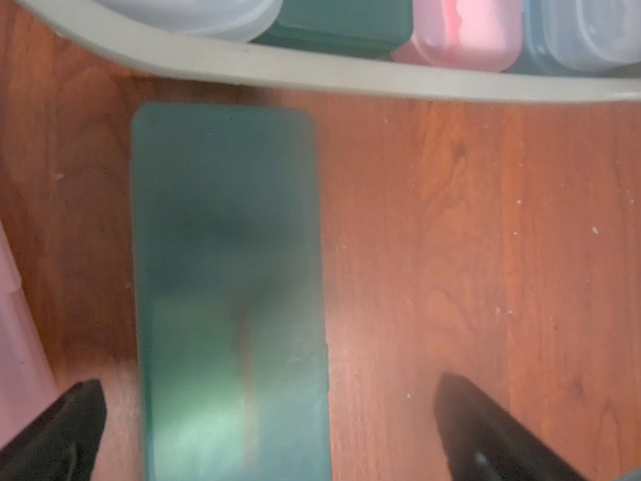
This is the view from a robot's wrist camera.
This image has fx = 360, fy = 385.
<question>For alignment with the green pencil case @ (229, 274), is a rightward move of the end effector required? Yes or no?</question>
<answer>No.</answer>
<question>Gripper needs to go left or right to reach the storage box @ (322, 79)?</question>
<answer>Looks like right.</answer>
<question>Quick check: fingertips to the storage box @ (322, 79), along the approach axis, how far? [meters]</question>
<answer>About 0.038 meters.</answer>
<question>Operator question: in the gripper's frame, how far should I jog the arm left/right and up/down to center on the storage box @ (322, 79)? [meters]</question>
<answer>Shift 0.013 meters to the right and 0.068 meters up.</answer>
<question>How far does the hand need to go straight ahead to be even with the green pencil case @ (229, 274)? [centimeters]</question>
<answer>I'd say 4.1 centimeters.</answer>
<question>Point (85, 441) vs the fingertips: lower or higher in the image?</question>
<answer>In the image, point (85, 441) appears lower than the fingertips.</answer>
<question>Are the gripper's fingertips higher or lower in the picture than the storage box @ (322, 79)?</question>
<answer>In the picture, the gripper's fingertips appear lower than the storage box @ (322, 79).</answer>
